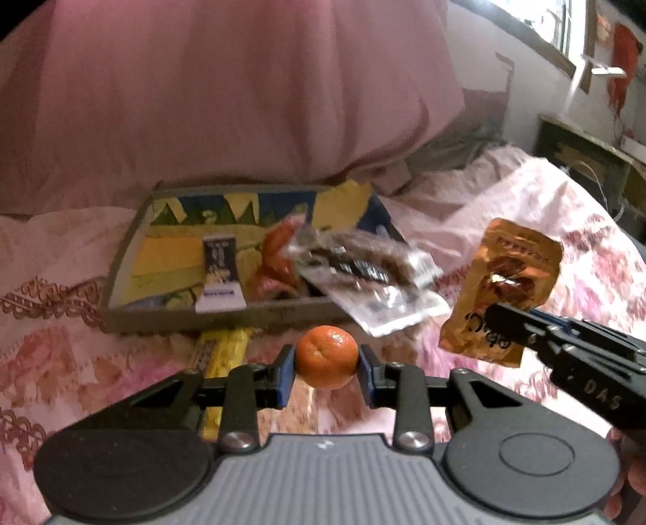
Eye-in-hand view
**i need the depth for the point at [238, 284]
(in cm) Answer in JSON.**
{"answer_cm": 28.3}

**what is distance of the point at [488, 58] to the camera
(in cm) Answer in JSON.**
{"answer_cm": 58.4}

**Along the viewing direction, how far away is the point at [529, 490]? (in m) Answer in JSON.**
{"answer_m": 0.037}

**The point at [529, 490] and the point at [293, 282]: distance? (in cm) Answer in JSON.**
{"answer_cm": 27.5}

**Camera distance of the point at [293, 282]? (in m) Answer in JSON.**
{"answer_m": 0.299}

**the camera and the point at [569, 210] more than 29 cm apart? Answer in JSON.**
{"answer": true}

